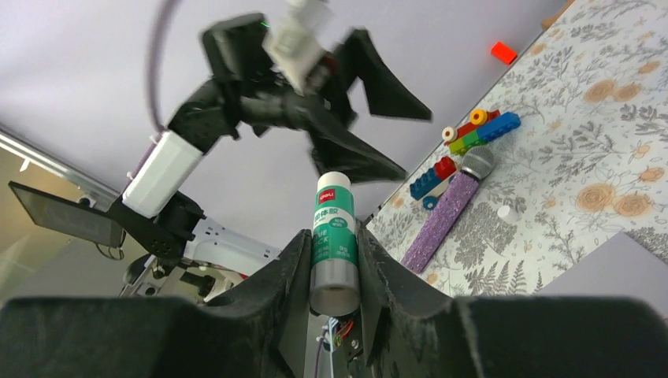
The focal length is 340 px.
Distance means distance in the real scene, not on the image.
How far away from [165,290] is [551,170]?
98.4 cm

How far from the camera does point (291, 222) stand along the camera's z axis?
93.2 cm

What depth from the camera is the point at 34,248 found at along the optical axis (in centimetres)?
210.1

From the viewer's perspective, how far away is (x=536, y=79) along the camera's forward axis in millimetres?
606

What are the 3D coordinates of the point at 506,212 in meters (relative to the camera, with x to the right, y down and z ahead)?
(0.234, 0.027, 0.467)

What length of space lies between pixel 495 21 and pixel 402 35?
206 mm

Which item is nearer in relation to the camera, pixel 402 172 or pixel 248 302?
pixel 248 302

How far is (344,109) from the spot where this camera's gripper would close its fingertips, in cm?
25.9

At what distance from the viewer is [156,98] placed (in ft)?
2.490

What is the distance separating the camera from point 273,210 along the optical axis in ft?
2.987

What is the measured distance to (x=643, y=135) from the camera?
0.391m

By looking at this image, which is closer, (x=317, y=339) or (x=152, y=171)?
(x=152, y=171)

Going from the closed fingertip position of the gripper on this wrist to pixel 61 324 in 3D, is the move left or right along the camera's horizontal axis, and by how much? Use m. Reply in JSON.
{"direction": "left", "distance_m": 0.025}

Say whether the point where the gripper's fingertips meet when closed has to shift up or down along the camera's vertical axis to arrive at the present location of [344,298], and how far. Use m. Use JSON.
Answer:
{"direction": "down", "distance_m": 0.020}

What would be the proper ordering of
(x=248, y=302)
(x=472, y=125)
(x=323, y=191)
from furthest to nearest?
(x=472, y=125) > (x=323, y=191) > (x=248, y=302)

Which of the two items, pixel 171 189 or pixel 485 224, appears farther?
pixel 485 224

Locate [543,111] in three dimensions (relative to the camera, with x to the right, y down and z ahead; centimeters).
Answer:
(33.4, -13.2, 54.9)

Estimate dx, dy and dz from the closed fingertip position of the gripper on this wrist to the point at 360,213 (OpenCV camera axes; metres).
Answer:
(0.064, 0.039, 0.782)

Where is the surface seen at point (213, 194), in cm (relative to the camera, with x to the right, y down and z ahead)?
(-31.7, 0.5, 87.4)

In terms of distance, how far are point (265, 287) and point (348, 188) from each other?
0.094 meters

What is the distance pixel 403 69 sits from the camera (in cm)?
77.1

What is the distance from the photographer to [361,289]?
12.3cm

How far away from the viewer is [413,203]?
2.350ft

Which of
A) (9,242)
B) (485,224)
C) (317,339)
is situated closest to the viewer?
(485,224)

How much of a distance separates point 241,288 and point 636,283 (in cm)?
38.7

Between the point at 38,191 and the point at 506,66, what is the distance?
1061mm

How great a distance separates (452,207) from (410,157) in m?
0.328
